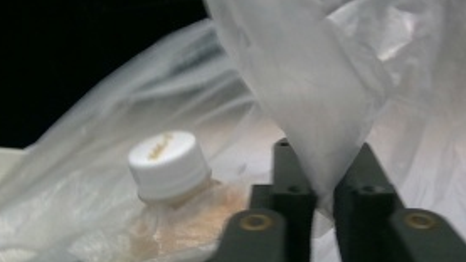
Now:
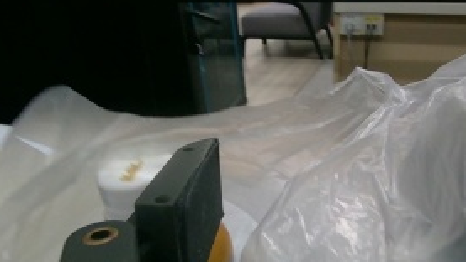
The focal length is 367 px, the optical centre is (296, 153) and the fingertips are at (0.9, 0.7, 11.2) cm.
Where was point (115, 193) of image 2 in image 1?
[146, 176]
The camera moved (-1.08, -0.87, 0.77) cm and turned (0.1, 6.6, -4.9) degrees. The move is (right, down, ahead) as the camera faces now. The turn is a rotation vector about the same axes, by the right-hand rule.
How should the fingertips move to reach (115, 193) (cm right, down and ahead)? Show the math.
Match in image 1: (146, 176)
Lens distortion: small
With the camera's turn undone = (146, 176) rotated by (-0.1, -6.6, 4.9) degrees = (92, 162)
Parallax in y = 162 - 193 = -31 px
Pixels from centre = 162 - 153 = 9 px
Depth = (focal length * move down - pixels from centre * move ahead) / parallax = (367 * (-0.87) - 9 * 0.77) / (-31) = (-319.29 - 6.93) / (-31) = -326.22 / (-31) = 10.5 cm
Right of the camera = (x - centre x) * depth / focal length = (115 - 296) * 10.5 / 367 = -5.2 cm
Down from the camera = (y - centre y) * depth / focal length = (193 - 153) * 10.5 / 367 = 1.1 cm
Offset = (right, down, depth) - fingertips = (-5.2, 1.1, 10.5) - (0.9, 0.7, 11.2) = (-6.1, 0.4, -0.7) cm
Between the fingers? no
